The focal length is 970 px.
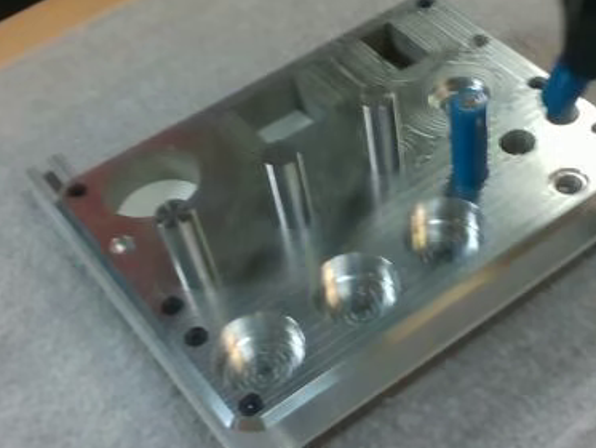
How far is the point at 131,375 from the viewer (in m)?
0.494

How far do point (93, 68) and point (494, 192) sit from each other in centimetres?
31.4

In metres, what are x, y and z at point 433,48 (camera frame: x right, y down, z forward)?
(0.075, -0.096, 0.538)

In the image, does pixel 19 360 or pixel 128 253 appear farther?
pixel 19 360

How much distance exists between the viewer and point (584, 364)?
45.6cm

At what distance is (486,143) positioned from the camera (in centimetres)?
45.2

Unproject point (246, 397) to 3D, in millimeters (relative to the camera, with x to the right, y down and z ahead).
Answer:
(-21, 72, 408)

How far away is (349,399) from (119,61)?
1.080 feet

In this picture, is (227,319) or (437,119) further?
(437,119)

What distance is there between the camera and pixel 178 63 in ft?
2.146

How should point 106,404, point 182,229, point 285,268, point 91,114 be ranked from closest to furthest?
point 182,229
point 285,268
point 106,404
point 91,114

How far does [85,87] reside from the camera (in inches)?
25.64

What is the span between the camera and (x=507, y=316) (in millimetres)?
481

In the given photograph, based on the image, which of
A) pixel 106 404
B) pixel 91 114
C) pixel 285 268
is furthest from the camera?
pixel 91 114

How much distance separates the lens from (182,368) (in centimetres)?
42.8

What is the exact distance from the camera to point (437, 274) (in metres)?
0.436

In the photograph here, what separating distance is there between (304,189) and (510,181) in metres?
0.100

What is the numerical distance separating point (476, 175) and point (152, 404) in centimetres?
19.2

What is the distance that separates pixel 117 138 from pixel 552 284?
0.923ft

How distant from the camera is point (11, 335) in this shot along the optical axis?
0.523 metres

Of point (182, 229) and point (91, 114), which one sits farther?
point (91, 114)

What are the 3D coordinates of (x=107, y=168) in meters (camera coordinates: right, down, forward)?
(-0.096, -0.028, 0.515)

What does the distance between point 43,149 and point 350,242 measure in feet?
0.803
